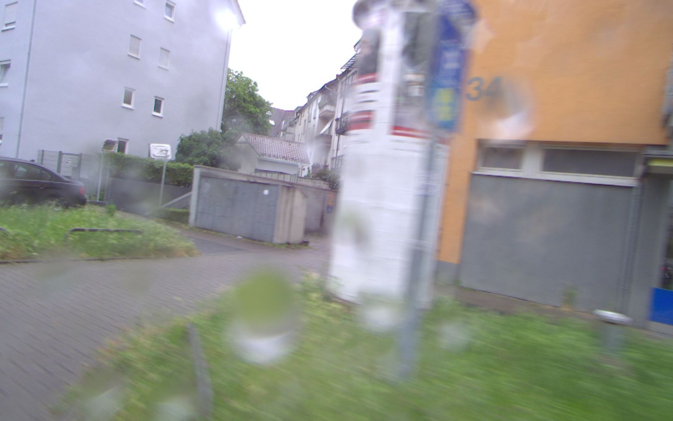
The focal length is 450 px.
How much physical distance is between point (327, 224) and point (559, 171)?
12242mm

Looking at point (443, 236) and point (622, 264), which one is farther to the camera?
point (443, 236)

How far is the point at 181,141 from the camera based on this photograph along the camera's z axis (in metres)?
24.6

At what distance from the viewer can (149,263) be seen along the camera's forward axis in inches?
295

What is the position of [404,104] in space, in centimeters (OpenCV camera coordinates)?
(81, -122, 542)

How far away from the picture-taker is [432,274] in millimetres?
3200

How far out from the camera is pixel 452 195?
32.3 ft

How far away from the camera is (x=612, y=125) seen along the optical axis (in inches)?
329

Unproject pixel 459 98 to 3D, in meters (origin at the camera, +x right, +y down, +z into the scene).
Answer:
(0.92, -0.81, 3.42)

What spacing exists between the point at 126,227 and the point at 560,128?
8.47 metres

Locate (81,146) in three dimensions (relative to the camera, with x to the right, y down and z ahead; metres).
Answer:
(-13.12, -3.17, 22.43)

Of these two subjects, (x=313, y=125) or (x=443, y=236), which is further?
(x=313, y=125)

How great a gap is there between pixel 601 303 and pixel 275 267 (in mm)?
6068

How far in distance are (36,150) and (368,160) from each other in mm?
21143

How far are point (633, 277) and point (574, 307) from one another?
1121 millimetres

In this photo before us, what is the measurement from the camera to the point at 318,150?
5248cm

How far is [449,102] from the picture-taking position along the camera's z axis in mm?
3303

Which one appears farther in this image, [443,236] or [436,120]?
[443,236]

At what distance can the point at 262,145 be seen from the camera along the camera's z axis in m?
40.4

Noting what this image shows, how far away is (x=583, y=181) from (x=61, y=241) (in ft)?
30.3

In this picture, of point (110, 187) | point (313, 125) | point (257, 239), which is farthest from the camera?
point (313, 125)

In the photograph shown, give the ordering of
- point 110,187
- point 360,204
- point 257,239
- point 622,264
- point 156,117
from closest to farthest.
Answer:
point 360,204, point 622,264, point 257,239, point 110,187, point 156,117

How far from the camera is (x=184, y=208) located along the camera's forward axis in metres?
16.1
